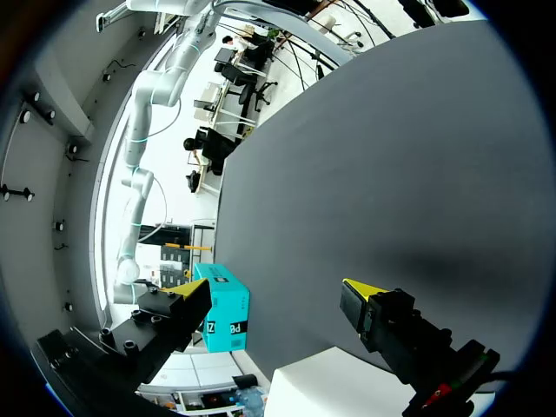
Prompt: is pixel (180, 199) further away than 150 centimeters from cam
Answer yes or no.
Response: Yes.

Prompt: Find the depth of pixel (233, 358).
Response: The depth is 260.2 centimeters.

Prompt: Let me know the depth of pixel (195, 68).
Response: It's roughly 300.3 centimeters from the lens.

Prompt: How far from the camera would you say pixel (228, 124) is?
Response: Roughly 347.8 centimeters from the viewpoint.

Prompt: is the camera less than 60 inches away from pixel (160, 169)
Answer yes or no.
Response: No.

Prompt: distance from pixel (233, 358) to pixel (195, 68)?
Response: Straight line: 627.7 centimeters.

